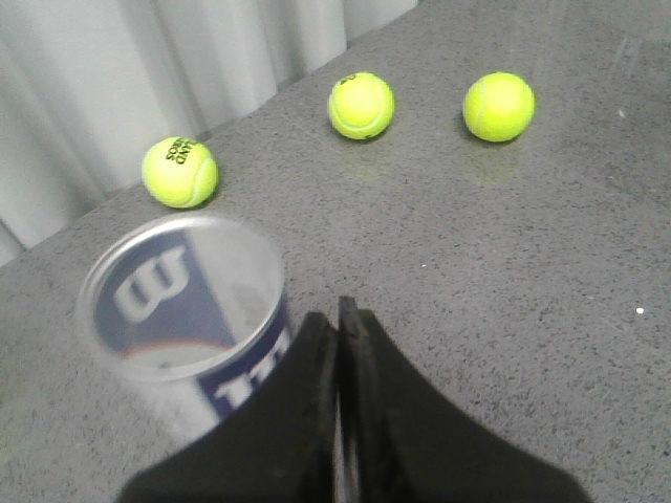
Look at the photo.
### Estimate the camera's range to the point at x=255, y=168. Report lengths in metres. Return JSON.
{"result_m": 0.553}

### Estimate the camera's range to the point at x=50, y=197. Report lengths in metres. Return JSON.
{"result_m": 0.477}

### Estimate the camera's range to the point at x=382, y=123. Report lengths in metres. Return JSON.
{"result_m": 0.529}

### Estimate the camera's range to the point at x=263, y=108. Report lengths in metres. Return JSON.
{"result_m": 0.620}

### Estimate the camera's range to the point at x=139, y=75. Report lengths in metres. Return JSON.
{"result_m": 0.484}

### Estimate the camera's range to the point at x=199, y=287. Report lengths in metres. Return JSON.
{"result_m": 0.230}

